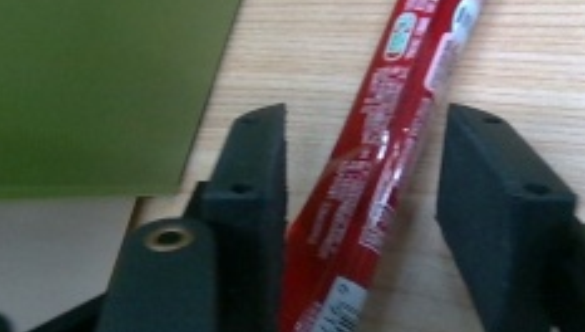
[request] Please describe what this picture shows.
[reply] The picture shows the two dark jaws of a gripper on either side of a shiny red package with white printed text on a light wood-grained surface, with a flat green object at the upper left.
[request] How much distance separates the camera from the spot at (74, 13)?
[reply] 9.4 centimeters
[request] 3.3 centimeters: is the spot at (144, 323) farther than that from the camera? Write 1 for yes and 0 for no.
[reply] 1
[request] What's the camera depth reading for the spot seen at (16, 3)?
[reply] 8.3 centimeters
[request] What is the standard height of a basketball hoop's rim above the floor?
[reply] The rim of a standard basketball hoop is 10 feet, or about 3.05 metres, above the floor.
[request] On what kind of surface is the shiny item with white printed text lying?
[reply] The item is lying on a light, wood-grained surface.
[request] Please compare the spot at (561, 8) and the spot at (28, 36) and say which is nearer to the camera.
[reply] the spot at (28, 36)
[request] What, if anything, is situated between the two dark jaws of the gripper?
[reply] A shiny red package with white text
